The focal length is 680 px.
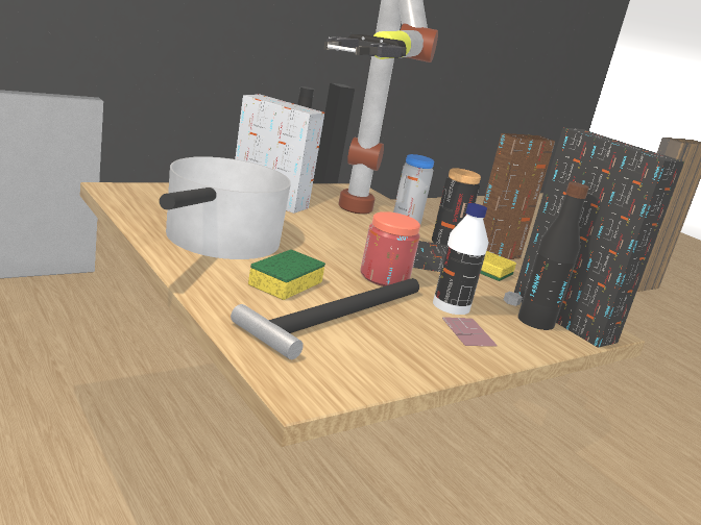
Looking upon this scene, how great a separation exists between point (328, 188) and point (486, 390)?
822 millimetres

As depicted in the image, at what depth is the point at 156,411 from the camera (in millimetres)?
2048

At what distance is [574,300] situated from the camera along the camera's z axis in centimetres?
107.5

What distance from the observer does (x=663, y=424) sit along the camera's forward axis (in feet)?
8.291

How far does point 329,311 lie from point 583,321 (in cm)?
41.3

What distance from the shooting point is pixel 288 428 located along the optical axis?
72.2 centimetres

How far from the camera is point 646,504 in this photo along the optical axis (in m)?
2.056

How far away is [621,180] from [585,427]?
5.376ft

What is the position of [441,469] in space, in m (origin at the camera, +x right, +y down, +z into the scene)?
(0.273, 0.620, 2.038)

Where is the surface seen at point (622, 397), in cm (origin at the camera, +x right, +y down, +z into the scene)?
(106.9, 53.2, 266.5)

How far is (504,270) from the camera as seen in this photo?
123.6 centimetres

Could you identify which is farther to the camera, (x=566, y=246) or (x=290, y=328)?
(x=566, y=246)

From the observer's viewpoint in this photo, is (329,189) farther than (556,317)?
Yes

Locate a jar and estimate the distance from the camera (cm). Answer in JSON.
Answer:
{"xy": [390, 248], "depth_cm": 108.6}

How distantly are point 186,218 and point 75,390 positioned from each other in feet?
4.027

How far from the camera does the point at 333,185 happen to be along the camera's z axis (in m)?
1.636

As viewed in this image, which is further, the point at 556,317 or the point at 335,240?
the point at 335,240

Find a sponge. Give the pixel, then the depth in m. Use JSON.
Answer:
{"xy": [286, 274], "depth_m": 1.001}

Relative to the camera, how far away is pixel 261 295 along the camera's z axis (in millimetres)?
1001

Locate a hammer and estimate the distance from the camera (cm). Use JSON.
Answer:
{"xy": [314, 316], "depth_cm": 92.3}
